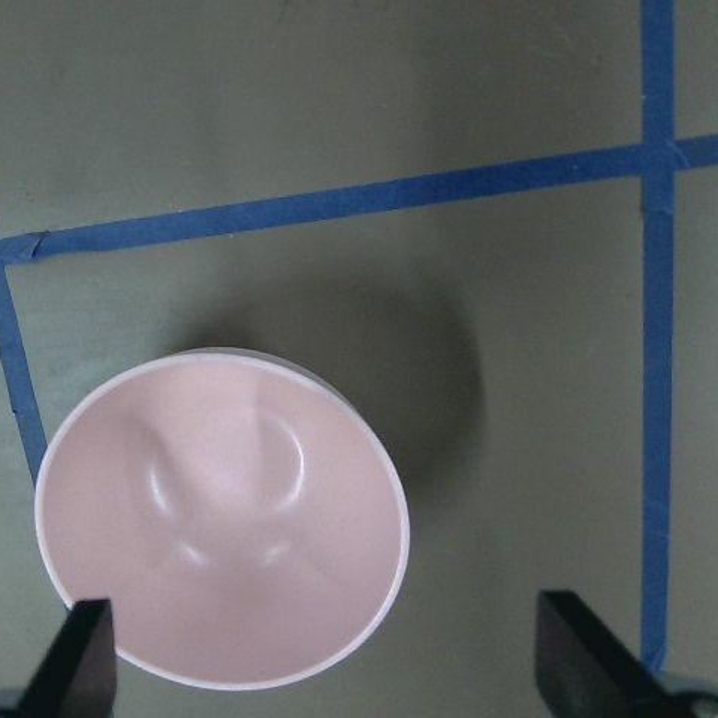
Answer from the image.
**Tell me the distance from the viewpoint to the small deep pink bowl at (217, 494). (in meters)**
0.271

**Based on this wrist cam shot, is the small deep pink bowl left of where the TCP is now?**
Yes.

